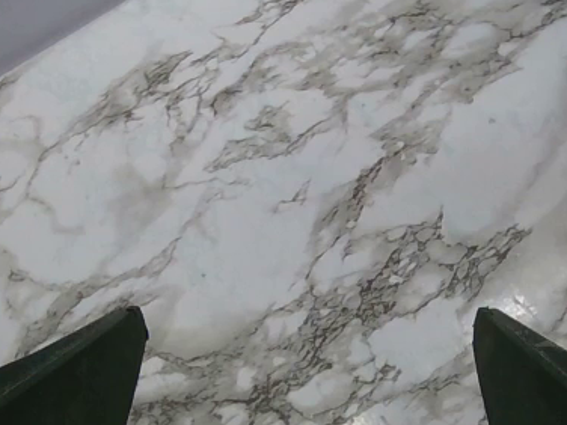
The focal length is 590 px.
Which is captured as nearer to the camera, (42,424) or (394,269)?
(42,424)

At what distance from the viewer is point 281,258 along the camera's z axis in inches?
15.28

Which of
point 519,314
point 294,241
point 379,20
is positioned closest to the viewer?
point 519,314

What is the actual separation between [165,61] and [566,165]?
0.299 meters

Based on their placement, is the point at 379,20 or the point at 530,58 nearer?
the point at 530,58

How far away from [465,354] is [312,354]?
0.305ft

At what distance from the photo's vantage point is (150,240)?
0.409 meters

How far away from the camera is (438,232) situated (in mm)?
376

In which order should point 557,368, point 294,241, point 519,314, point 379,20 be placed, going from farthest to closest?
point 379,20
point 294,241
point 519,314
point 557,368

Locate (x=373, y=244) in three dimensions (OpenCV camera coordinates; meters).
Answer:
(0.058, 0.021, 0.380)

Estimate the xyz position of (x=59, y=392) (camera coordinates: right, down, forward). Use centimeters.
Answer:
(-4.0, 3.2, 10.7)

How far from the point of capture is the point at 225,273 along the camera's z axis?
391 mm

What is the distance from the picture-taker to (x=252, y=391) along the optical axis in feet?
1.181

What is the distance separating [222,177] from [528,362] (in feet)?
1.077

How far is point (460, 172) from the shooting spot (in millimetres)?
388

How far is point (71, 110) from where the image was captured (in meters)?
0.459

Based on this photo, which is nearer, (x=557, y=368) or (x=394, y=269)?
(x=557, y=368)

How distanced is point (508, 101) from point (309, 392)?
0.237 m

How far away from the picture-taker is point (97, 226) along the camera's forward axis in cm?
42.0

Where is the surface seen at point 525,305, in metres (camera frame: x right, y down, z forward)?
(0.149, 0.057, 0.350)

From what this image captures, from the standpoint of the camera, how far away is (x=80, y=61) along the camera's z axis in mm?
475

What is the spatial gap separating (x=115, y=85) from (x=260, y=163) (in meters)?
0.134

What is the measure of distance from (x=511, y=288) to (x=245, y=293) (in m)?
0.169
